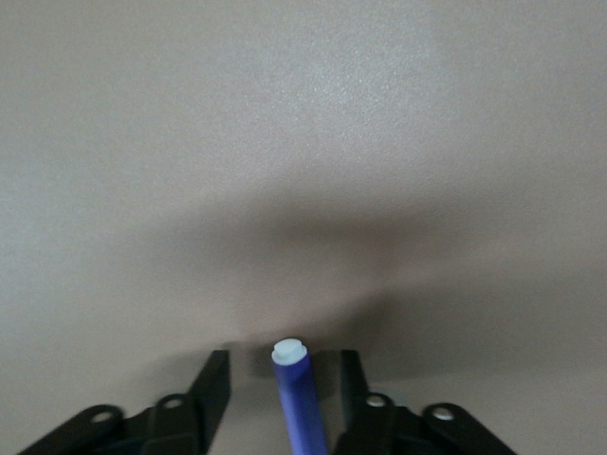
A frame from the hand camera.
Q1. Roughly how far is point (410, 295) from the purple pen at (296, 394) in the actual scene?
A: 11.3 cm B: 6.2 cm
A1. B

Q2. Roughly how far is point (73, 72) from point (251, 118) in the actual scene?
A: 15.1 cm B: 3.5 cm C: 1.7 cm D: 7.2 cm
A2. D

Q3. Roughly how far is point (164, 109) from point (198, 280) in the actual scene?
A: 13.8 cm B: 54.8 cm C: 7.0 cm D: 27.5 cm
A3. C

